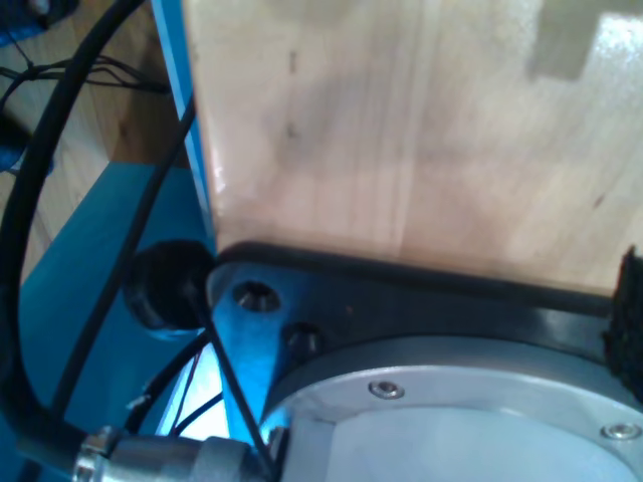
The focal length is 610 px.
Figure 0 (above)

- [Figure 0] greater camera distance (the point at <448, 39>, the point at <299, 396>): The point at <299, 396>
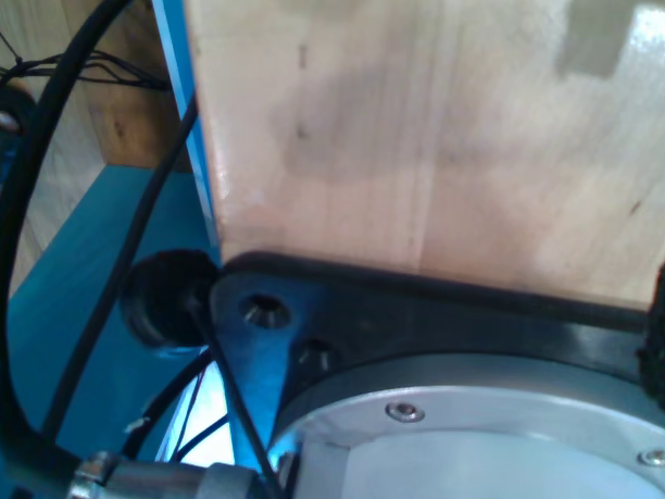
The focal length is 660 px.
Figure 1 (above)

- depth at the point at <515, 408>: 12.9 centimeters
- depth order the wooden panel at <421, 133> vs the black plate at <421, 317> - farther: The black plate
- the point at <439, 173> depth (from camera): 11.0 centimeters
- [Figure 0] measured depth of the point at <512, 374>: 12.5 centimeters
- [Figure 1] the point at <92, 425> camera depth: 84.0 centimeters
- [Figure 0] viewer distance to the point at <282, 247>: 13.1 centimeters
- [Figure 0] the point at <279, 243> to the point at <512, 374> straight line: 5.5 centimeters
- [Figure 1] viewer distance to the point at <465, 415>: 13.5 centimeters
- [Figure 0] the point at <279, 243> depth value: 13.1 centimeters
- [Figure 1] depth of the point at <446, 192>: 11.2 centimeters
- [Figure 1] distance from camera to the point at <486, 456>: 14.1 centimeters
